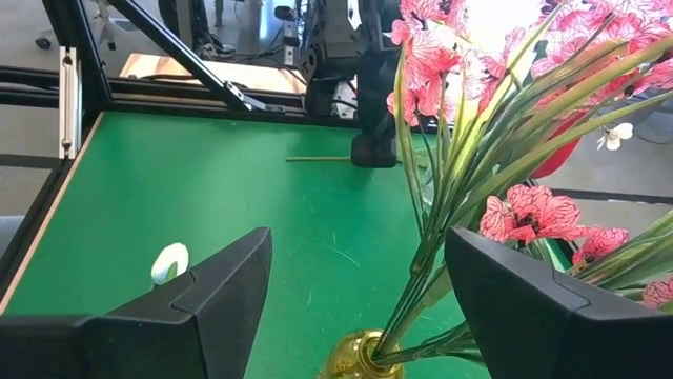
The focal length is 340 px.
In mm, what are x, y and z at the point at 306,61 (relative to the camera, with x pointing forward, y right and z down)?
(556, -47, -203)

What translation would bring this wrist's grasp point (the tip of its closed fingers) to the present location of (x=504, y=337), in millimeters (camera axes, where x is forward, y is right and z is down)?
(-29, 29, 17)

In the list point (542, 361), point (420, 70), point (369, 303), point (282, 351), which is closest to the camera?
point (542, 361)

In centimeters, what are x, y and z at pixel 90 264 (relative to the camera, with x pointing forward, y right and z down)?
(37.2, -26.9, 8.7)

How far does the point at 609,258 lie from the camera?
0.157 meters

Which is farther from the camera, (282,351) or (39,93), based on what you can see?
(39,93)

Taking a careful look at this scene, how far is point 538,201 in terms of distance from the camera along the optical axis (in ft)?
0.387

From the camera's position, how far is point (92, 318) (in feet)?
0.114

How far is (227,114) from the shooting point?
1.909ft

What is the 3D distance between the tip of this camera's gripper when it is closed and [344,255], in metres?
0.344

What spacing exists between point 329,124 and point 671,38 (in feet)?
1.747

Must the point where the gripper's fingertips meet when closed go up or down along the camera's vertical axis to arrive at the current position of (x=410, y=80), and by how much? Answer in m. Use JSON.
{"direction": "up", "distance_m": 0.067}

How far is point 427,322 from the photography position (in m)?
0.409

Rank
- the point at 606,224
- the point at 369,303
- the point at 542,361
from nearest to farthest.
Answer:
the point at 542,361 < the point at 369,303 < the point at 606,224

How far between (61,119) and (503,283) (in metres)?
0.581

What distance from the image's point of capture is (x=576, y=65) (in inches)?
5.75

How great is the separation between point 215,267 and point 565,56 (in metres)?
0.170

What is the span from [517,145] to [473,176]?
2.5 centimetres

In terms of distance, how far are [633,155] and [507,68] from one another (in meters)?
3.177

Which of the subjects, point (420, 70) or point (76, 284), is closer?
point (420, 70)

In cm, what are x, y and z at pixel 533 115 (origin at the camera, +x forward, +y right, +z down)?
(15.3, 9.0, -3.2)

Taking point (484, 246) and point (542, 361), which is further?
point (484, 246)

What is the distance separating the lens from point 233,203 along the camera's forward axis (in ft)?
1.536

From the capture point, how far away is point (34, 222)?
0.393 metres

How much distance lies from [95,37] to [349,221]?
440 millimetres

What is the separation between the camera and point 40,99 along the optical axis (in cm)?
51.2

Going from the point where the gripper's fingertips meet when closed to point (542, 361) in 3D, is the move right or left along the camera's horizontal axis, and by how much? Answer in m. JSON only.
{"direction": "right", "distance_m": 0.031}
